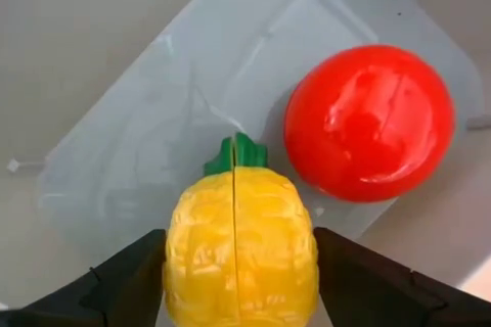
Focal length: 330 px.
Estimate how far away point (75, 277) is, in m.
0.150
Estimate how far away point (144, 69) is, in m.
0.132
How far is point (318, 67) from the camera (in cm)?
11.1
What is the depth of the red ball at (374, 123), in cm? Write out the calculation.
Real size ~ 5.3 cm
Edges: (283, 123), (454, 123)
Size in pixels = 454 - 283 = 171 px
Distance = focal length * real size / size in pixels = 330 * 5.3 / 171 = 10.2 cm
